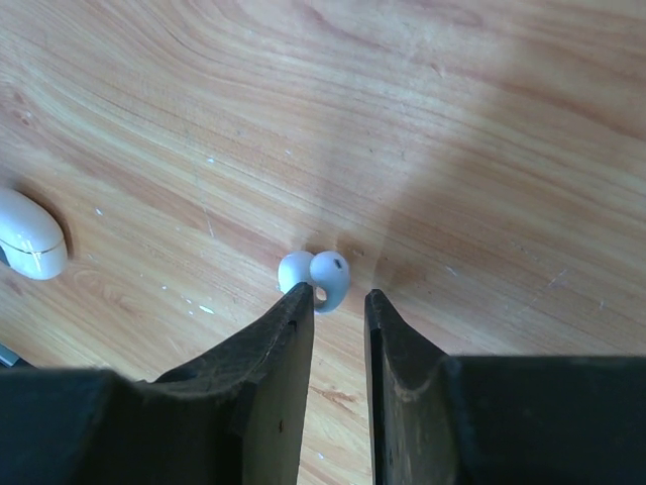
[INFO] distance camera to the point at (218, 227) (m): 0.179
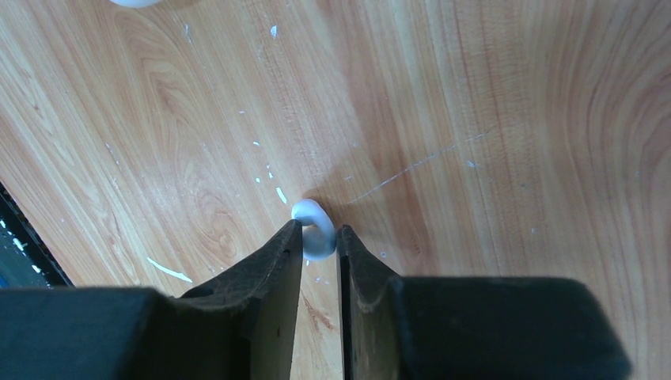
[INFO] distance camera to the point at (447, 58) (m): 0.113
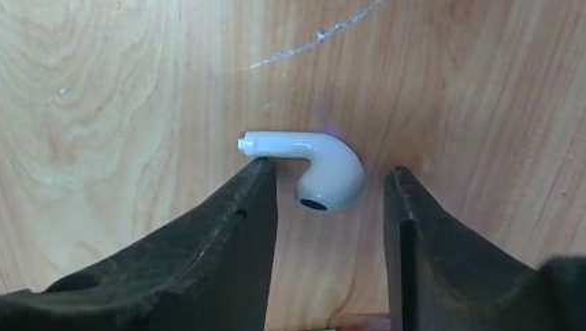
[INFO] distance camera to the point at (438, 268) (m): 0.081
